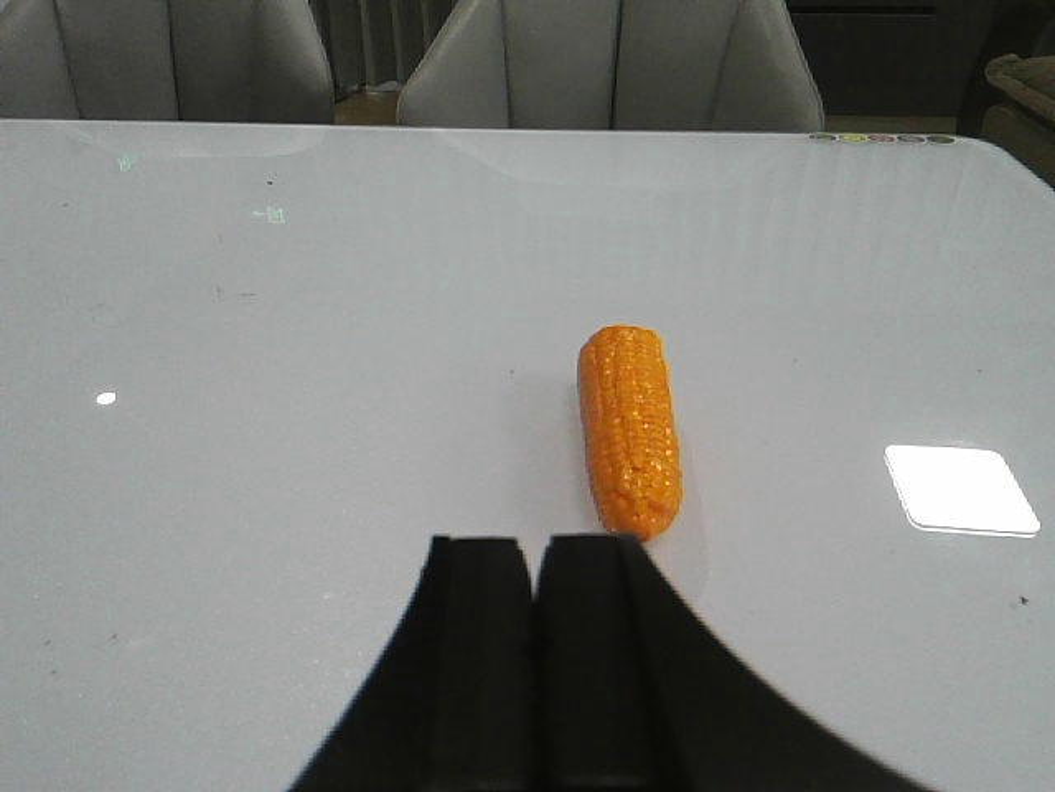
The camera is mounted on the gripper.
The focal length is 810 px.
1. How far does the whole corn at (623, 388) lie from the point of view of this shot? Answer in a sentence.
From where the picture was taken, the whole corn at (623, 388) is about 366 mm away.
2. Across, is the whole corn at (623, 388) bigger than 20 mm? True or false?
true
